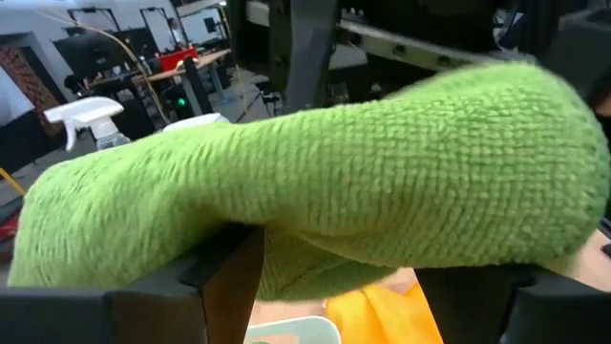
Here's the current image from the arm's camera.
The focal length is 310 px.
Q: to point at the orange microfiber towel at (380,316) how must the gripper move in left right and up down
A rough figure will do. Reply in plain English.
A: Shift it 0.06m to the right and 0.18m down.
Q: Give the straight-line distance between the green towel at (446,176) and the tool tip. A rough figure will do. Reply in plain English.
A: Close to 0.06m.
Q: Report the distance the orange microfiber towel at (380,316) lies ahead of the fingertips along the gripper's heading. A rough figure will do. Reply in plain English.
A: The orange microfiber towel at (380,316) is 0.14m ahead.
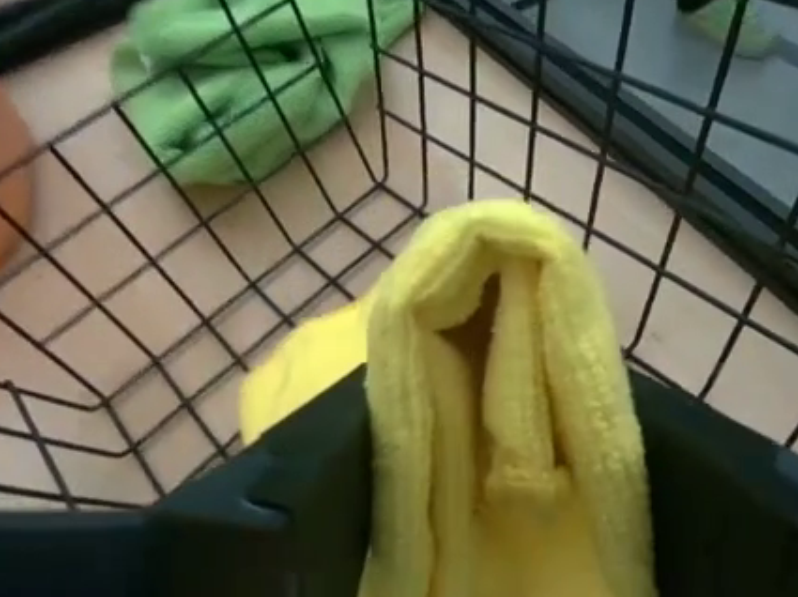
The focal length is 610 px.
Q: to point at the green towel at (175,23) how must the gripper move in left right and up down
A rough figure will do. Reply in plain English.
A: Shift it 0.15m to the left and 0.07m up.
Q: Give the straight-line distance between the yellow towel at (509,535) and the tool tip. A rough figure will do. Reply in plain English.
A: Close to 0.03m.
Q: Report the distance the green towel at (175,23) lies ahead of the fingertips along the gripper's heading. A rough figure will do. Reply in plain English.
A: The green towel at (175,23) is 0.23m ahead.
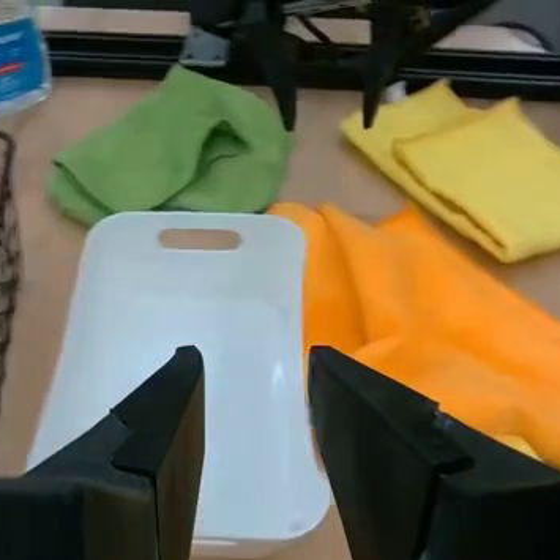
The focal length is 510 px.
Q: to point at the green towel at (191,152) how must the gripper move in left right and up down
A rough figure will do. Reply in plain English.
A: Shift it 0.03m to the left and 0.01m up.
Q: Give the straight-line distance between the orange microfiber towel at (409,308) and the tool tip. A rough figure will do. Reply in plain English.
A: Close to 0.28m.
Q: Report the distance the green towel at (191,152) lies ahead of the fingertips along the gripper's heading. A rough figure will do. Reply in plain English.
A: The green towel at (191,152) is 0.39m ahead.
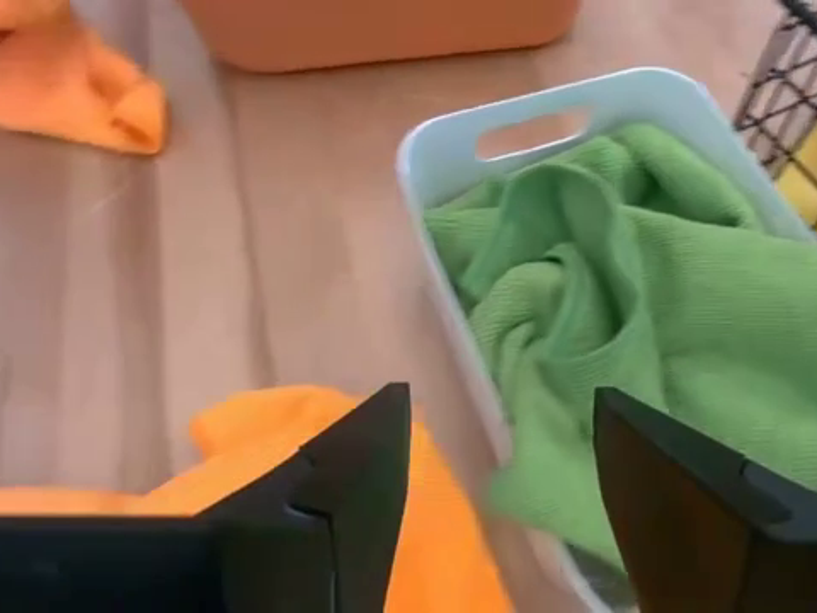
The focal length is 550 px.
Q: to point at the orange towel at (5,58) how must the gripper move in left right and up down
A rough figure will do. Reply in plain English.
A: Shift it 0.26m to the left and 0.08m up.
Q: Give the straight-line distance between the white bin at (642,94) and the tool tip. A rough figure will do. Reply in plain English.
A: Close to 0.19m.
Q: Report the distance the orange towel at (5,58) lies ahead of the fingertips along the gripper's heading. A rough figure will do. Reply in plain English.
A: The orange towel at (5,58) is 0.23m ahead.
